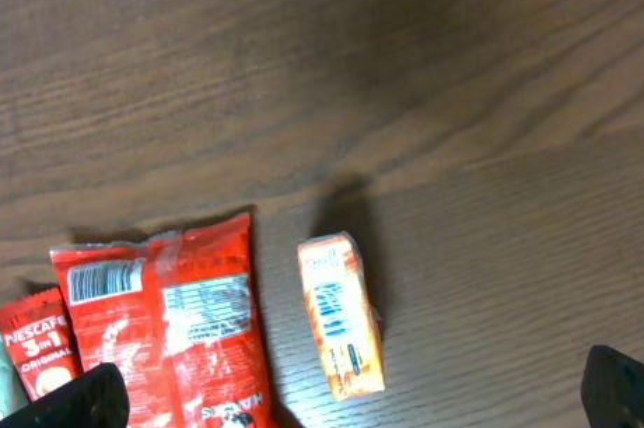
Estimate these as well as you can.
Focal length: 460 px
(1) Gripper yanks the barcode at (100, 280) sideways, camera view: which way does it go, right or left?
[A] left
[B] right
Solution: [B] right
(2) For someone being photographed and looking back at this camera, is the barcode on their left or right?
[A] right
[B] left
Solution: [A] right
